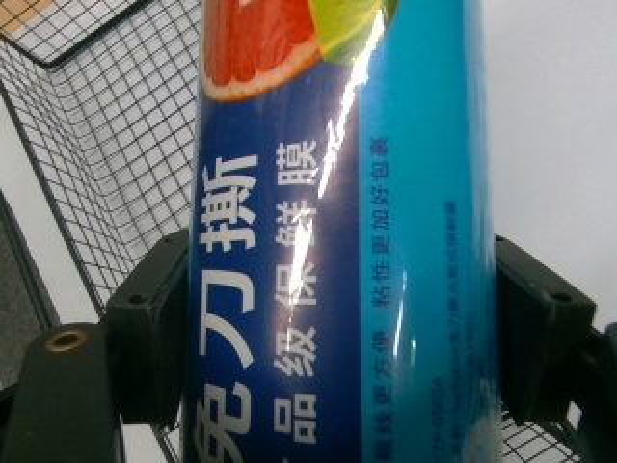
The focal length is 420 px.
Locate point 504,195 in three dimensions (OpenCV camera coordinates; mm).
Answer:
(114, -21, 251)

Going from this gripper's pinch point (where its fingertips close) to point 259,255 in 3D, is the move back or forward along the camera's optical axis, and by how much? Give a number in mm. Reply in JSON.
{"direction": "back", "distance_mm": 51}

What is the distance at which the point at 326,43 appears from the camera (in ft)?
0.21

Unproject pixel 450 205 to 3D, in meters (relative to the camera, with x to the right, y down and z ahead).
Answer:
(0.021, -0.004, 0.064)

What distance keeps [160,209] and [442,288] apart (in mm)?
251

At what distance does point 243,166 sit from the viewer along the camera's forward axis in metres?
0.07

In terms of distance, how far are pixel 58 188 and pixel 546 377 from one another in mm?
243

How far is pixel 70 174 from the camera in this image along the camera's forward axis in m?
0.24

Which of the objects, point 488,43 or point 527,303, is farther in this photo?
point 488,43

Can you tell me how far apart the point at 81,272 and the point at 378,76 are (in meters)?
0.19

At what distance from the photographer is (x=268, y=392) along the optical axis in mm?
60

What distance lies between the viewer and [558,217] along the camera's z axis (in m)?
0.24

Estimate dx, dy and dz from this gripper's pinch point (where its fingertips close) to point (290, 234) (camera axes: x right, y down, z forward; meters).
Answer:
(-0.006, -0.007, -0.052)

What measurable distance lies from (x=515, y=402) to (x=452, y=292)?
3.2cm

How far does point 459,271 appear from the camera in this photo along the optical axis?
6.4cm

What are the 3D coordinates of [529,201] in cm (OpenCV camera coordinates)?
(12.7, -1.7, 24.9)

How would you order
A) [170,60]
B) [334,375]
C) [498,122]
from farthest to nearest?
[170,60]
[498,122]
[334,375]

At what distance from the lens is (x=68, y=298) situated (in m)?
0.28

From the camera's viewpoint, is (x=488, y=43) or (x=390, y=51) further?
(x=488, y=43)

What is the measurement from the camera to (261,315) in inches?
2.42

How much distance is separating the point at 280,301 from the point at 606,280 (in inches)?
9.52

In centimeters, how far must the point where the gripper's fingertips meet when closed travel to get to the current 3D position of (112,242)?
19.7

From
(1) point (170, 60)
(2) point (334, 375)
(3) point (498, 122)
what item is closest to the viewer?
(2) point (334, 375)

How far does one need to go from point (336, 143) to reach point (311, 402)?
0.121 ft

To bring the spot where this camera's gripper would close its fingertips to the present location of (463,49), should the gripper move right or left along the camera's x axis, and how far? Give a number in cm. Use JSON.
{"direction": "right", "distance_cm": 2.2}

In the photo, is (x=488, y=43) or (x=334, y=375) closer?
(x=334, y=375)

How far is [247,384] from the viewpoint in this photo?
0.201ft
